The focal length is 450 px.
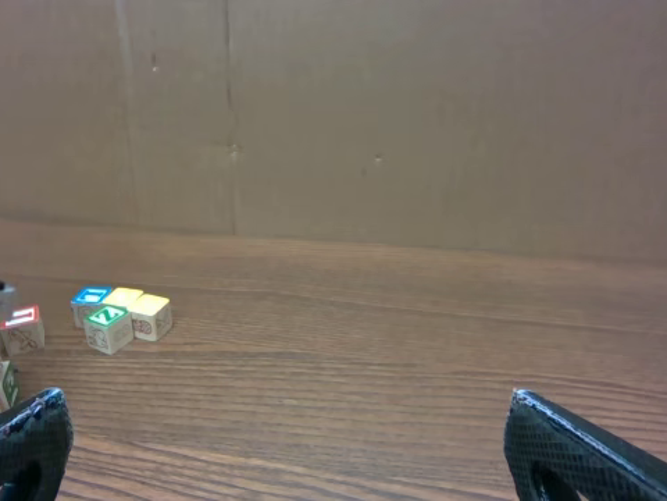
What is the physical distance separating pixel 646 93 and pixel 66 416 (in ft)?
2.053

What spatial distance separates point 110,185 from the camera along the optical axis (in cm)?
62.1

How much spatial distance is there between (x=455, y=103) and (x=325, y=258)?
24.1 cm

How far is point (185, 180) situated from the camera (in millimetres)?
608

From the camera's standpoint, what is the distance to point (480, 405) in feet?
1.199

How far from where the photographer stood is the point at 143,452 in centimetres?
29.8

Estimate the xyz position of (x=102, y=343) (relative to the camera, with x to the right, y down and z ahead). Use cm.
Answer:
(-20.7, 8.3, 38.4)

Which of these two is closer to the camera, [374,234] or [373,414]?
[373,414]

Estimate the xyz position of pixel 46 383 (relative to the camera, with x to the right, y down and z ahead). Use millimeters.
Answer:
(-237, 110, 348)

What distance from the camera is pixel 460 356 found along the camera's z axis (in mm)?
418

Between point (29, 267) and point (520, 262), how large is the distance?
24.26 inches

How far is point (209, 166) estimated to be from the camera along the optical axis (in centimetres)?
59.9

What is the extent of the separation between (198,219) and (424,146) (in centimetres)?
32.2

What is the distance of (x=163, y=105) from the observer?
56.9 centimetres

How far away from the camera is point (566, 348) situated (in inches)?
17.32

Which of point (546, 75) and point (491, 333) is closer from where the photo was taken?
point (491, 333)

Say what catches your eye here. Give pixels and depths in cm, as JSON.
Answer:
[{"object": "cardboard wall", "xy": [400, 112], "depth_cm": 55.4}]

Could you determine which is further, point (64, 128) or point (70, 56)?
point (64, 128)
